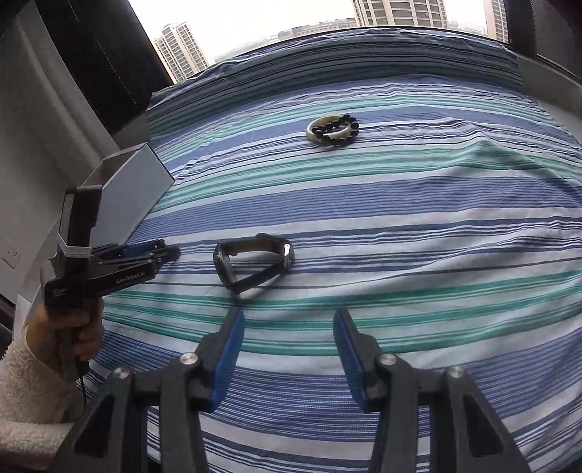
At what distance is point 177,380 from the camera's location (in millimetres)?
62

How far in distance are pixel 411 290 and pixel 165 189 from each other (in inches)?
16.83

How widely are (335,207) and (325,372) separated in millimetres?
163

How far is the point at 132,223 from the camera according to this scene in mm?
354

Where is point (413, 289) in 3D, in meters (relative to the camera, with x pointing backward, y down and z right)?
(-0.169, 0.041, 0.098)

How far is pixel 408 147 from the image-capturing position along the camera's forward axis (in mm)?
278

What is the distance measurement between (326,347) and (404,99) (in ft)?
1.480

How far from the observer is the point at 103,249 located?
0.767 ft

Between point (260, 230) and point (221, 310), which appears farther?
point (260, 230)

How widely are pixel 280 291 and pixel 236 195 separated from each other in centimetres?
16.7

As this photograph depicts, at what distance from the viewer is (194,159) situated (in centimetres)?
44.9

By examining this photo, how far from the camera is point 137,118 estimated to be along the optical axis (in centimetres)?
67.1

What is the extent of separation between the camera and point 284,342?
177 mm

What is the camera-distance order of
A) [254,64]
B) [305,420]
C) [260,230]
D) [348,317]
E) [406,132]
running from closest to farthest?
1. [348,317]
2. [305,420]
3. [260,230]
4. [406,132]
5. [254,64]

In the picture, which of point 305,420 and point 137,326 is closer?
point 305,420

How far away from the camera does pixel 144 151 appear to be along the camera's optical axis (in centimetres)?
34.3

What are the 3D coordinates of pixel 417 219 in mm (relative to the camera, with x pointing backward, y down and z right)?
(-208, -18, 123)

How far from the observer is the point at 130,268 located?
18.2 cm

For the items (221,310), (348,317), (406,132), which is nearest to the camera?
(348,317)

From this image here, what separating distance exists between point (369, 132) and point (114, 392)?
1.276ft

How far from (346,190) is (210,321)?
19.9 centimetres

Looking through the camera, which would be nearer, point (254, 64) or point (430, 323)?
point (430, 323)

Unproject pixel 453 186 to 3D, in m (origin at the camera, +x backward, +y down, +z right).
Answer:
(-0.218, -0.058, 0.181)
